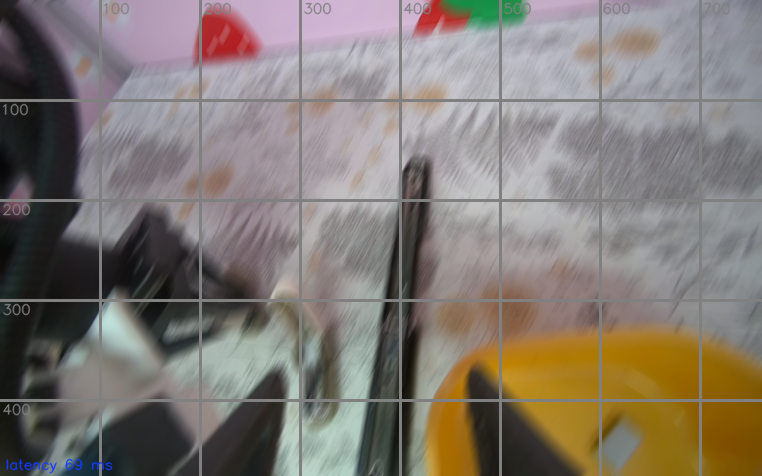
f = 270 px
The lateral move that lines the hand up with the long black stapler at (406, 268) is 2.6cm to the right.
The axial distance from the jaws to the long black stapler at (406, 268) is 11.8cm.
